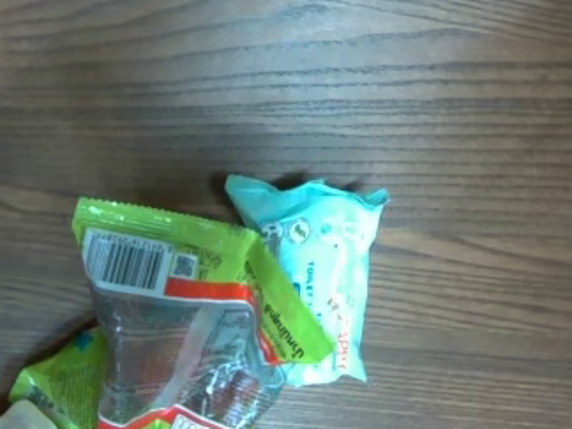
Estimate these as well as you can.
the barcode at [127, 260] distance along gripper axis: 125 millimetres
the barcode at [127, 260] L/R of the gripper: left
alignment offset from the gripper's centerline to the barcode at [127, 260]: 65 millimetres to the left, 85 millimetres down
